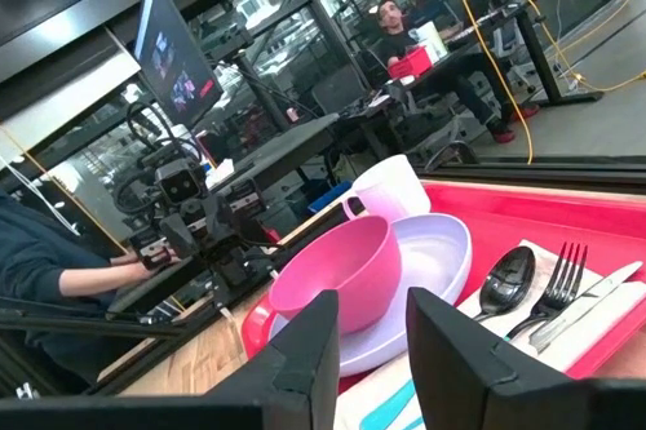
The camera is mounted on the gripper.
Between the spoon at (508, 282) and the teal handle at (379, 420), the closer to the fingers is the teal handle.
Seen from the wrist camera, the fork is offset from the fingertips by 16 centimetres to the right.
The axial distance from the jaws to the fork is 18 centimetres.
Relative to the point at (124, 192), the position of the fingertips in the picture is lower.
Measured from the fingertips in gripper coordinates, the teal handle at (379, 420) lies 3 centimetres to the right, 19 centimetres down and 15 centimetres forward.
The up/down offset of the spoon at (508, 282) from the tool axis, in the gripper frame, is 11 centimetres down.
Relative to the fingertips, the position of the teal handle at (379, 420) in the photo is lower.
